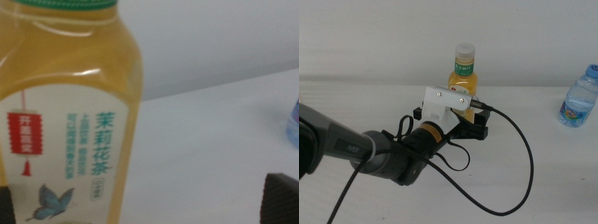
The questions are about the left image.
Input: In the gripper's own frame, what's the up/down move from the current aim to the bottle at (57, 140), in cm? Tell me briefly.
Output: Roughly 2.5 cm up.
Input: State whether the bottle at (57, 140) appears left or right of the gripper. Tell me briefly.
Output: Hmm, left.
